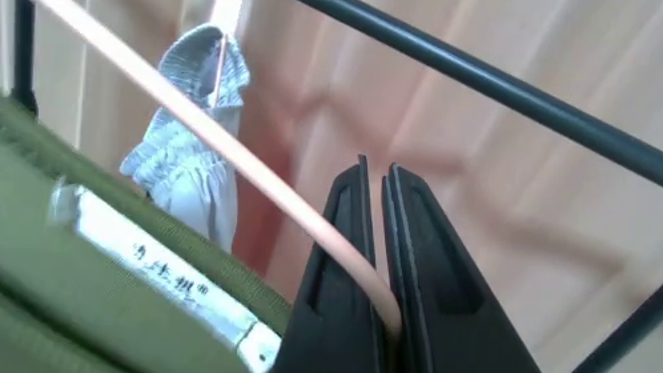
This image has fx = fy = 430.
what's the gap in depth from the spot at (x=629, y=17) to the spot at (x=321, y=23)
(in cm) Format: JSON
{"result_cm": 10.7}
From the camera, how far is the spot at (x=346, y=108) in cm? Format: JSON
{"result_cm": 61.0}
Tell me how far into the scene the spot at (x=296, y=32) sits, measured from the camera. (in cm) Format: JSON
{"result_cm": 57.9}
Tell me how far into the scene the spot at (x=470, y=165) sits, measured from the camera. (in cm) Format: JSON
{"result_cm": 59.0}
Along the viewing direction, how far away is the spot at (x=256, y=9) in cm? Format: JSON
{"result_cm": 58.6}
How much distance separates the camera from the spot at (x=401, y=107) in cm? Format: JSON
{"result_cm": 58.1}
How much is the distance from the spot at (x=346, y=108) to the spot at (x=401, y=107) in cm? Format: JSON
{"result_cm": 7.8}
